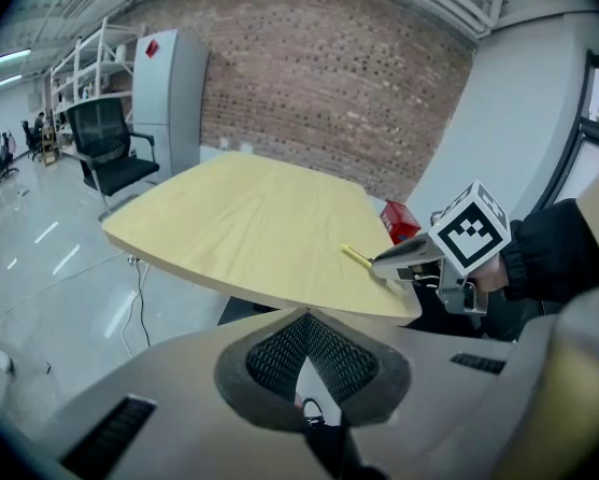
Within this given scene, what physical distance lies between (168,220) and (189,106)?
175.5 centimetres

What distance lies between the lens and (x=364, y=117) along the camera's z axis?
48.58 inches

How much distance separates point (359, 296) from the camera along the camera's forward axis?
22.6 centimetres

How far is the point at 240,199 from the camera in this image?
332 mm

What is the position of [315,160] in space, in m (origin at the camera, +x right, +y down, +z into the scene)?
(0.168, -0.838, 1.595)

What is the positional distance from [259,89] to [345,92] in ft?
2.694

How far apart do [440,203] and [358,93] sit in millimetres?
1276

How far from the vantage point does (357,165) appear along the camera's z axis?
155.3cm

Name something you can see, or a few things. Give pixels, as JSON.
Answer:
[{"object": "office chair", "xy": [114, 149]}]

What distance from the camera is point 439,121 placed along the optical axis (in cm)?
105.7

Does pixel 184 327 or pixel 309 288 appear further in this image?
pixel 184 327

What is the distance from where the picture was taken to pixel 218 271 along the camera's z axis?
199mm

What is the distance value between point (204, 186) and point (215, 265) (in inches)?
9.18

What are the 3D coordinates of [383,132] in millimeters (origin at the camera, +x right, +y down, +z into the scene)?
(822, -1045, 1286)

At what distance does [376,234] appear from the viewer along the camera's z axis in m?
0.372

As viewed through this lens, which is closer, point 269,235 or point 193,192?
point 269,235

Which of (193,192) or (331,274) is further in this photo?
(193,192)

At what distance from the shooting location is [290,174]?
52.0 centimetres
